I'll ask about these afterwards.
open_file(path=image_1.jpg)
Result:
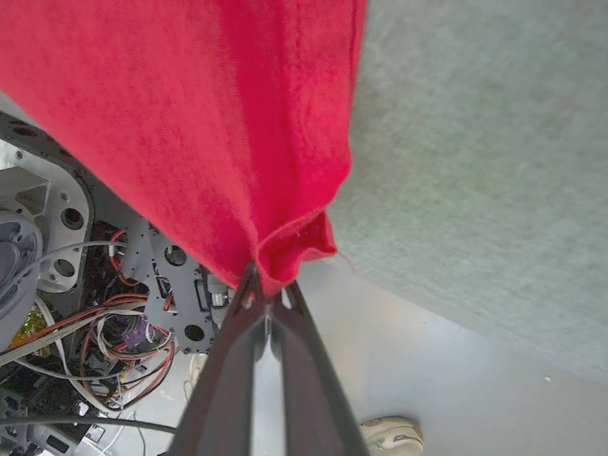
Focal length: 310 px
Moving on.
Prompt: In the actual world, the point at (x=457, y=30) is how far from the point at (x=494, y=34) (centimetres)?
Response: 0.8 cm

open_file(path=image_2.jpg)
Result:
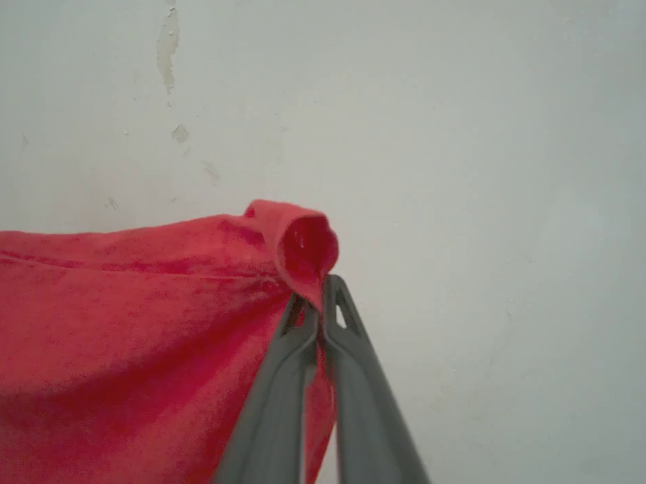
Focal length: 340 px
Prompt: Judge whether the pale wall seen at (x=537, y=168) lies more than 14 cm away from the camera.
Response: yep

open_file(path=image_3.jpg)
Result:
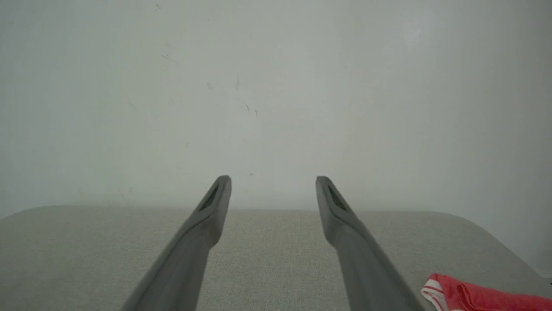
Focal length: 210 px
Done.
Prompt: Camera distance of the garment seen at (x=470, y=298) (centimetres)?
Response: 21.6 cm

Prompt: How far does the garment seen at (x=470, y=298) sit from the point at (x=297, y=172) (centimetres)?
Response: 36.7 cm

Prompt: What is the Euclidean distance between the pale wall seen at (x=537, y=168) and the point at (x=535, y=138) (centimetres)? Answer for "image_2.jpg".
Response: 2.7 cm

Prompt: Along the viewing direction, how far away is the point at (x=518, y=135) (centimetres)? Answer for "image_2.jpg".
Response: 29.9 cm

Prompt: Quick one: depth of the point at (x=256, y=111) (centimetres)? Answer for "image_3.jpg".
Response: 48.5 cm

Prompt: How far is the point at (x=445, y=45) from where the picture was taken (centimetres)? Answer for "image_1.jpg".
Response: 7.8 cm

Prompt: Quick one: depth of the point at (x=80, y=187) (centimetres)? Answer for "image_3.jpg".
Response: 60.0 cm

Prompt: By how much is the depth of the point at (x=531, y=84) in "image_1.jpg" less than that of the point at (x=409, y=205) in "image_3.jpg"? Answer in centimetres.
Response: 44.8 cm

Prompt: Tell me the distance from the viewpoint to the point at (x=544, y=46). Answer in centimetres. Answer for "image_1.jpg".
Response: 7.5 cm

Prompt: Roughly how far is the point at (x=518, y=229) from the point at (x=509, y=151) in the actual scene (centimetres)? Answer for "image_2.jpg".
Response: 7.2 cm

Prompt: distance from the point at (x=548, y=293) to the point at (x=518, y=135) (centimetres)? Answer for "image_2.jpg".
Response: 15.0 cm

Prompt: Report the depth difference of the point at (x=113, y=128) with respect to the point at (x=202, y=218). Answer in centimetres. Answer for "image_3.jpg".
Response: 45.1 cm

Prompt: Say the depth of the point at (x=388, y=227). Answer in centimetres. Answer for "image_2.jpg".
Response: 31.8 cm

